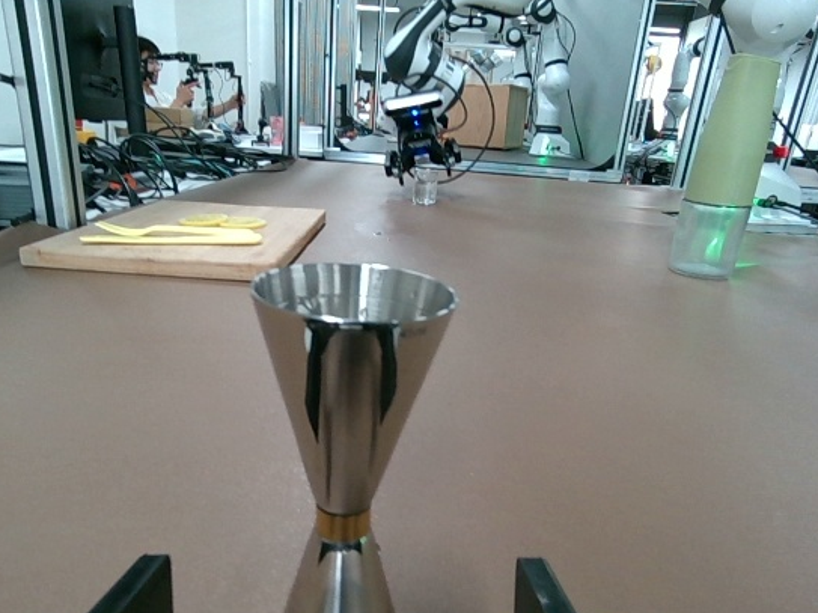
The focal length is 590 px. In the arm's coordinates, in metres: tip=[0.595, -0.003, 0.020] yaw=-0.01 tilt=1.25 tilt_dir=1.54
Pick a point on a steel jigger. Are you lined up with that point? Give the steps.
Steel jigger: at (345, 476)
Spot straight below the gripper: (346, 567)
Gap right in the image: about 0.000 m
Gap up in the image: about -0.013 m, after correcting for the viewing angle (in raw pixels, the point is above the landing spot)
Image right, in the arm's axes = (cos(yaw), sin(yaw)) = (cos(-0.01), sin(-0.01)) = (1.000, -0.010)
Image up, in the arm's axes = (-sin(yaw), cos(yaw)) = (0.010, 1.000)
Move = gap right * image right + gap up * image up = 0.000 * (1.000, -0.010) + (-0.013) * (0.010, 1.000) = (0.000, -0.013) m
Goal = tip + move = (0.595, -0.003) + (0.000, -0.013) = (0.595, -0.016) m
Length of the move = sqrt(0.000^2 + (-0.013)^2) = 0.013 m
Lined up (within 0.02 m)? 0.013 < 0.02, so yes
